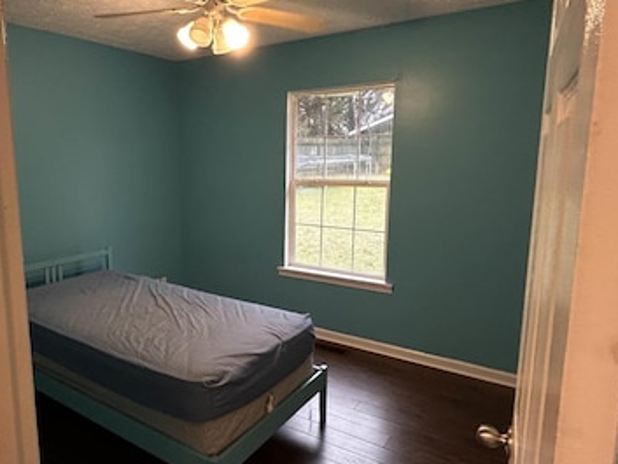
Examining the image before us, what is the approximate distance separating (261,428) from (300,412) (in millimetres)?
738

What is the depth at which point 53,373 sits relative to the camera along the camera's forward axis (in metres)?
2.35

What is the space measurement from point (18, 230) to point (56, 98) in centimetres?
318

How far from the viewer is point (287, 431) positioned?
2.68m

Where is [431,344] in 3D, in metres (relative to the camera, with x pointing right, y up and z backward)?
(0.86, -0.83, -3.60)

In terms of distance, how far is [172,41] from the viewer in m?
3.52

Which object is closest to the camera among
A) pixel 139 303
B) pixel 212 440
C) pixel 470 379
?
pixel 212 440

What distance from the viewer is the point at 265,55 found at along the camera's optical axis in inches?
151

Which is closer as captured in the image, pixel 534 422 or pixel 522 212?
pixel 534 422

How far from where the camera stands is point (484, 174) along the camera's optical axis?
3.32 m

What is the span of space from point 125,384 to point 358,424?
144 cm

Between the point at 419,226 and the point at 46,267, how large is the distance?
9.38 ft

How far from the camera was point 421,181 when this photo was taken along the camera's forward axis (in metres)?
3.50

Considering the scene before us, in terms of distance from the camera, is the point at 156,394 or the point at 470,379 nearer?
the point at 156,394

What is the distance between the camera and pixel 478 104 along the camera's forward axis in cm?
326

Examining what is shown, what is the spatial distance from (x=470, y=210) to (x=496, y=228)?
198 millimetres

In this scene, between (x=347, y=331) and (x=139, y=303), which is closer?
(x=139, y=303)

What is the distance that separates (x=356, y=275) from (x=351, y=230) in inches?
14.9

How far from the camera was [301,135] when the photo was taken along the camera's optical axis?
3951mm

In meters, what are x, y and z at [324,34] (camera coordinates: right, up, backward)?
(0.09, 1.54, -3.58)

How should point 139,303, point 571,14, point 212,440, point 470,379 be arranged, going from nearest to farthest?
point 571,14 → point 212,440 → point 139,303 → point 470,379

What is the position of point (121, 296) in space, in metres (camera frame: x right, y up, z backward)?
(-1.28, -0.44, -2.92)

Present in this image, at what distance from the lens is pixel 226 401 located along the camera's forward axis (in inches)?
76.3
